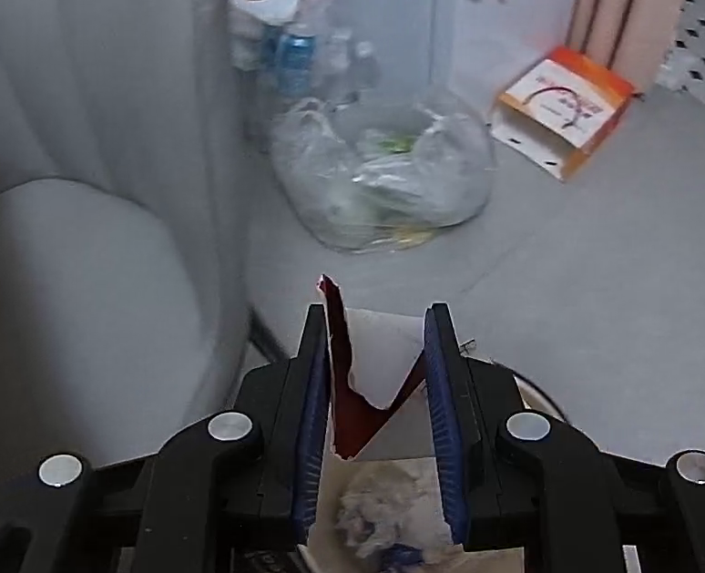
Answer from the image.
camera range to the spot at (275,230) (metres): 1.054
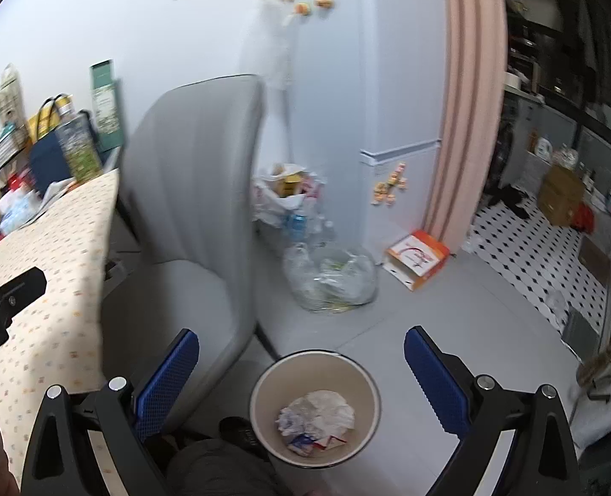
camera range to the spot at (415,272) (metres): 1.047
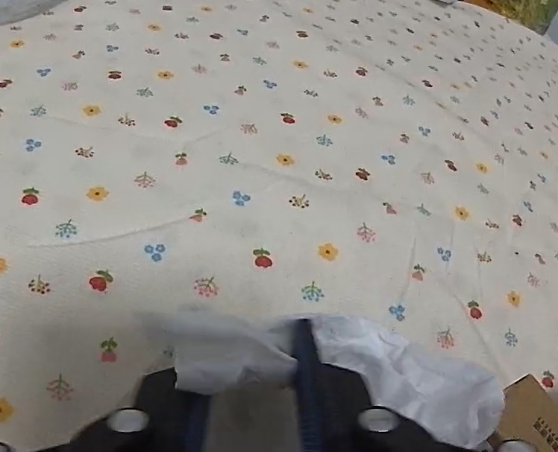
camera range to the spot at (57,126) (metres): 0.178
